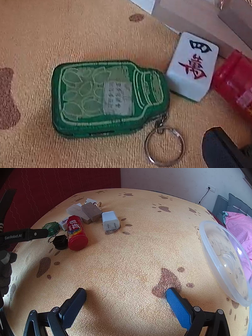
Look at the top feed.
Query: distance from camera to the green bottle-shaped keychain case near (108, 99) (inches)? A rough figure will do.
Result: 5 inches.
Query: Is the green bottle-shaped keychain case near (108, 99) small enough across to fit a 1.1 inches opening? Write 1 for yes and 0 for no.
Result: 0
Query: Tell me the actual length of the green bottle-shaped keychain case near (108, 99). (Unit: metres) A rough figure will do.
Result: 0.07 metres.
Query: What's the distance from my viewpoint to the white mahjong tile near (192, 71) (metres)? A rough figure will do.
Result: 0.14 metres.
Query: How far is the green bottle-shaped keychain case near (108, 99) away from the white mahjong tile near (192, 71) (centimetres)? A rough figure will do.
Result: 6 centimetres.
